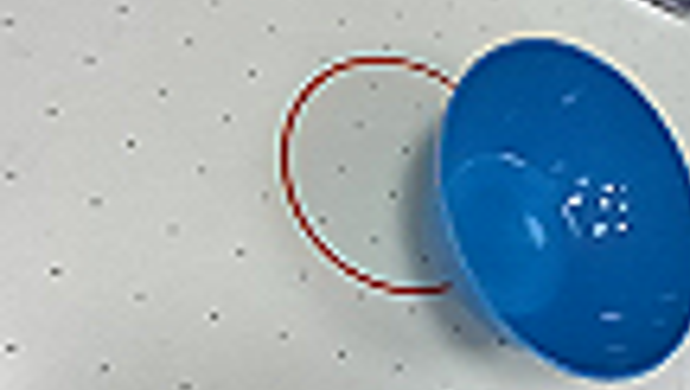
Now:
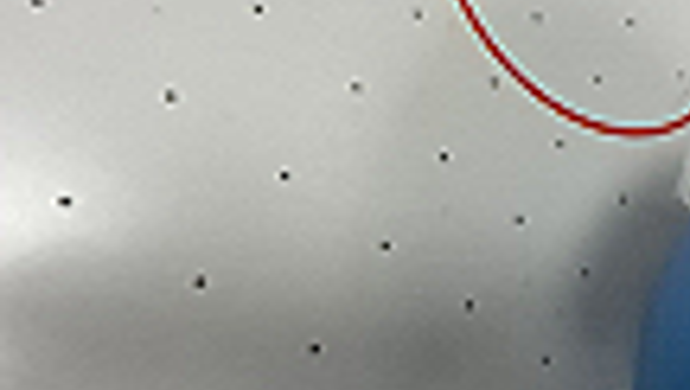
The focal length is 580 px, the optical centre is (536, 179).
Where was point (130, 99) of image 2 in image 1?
out of view
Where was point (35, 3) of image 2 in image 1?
[103, 367]
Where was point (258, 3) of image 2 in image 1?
[221, 311]
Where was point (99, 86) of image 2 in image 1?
out of view
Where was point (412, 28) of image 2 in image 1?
[312, 285]
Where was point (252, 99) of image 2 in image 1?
[234, 369]
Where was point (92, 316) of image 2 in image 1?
out of view
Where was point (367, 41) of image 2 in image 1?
[288, 305]
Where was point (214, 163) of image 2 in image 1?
out of view
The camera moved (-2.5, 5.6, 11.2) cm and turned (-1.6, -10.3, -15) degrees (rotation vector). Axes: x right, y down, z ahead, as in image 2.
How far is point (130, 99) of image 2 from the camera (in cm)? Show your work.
Same point in image 1: out of view, so can't triangulate
Depth by eye ≈ 11.4 cm
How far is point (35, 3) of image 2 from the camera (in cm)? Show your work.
Same point in image 1: (103, 367)
Lens distortion: small
Corrected for the turn = (103, 367) rotated by (1.6, 10.3, 15) degrees = (222, 238)
Shift in y = 238 - 3 = 235 px
Pixels from centre = 238 - 179 = 59 px
Depth = (focal length * move down - pixels from centre * move ahead) / shift = (580 * 5.6 - 59 * 11.2) / 235 = (3248 - 660.8) / 235 = 2587.2 / 235 = 11.0 cm
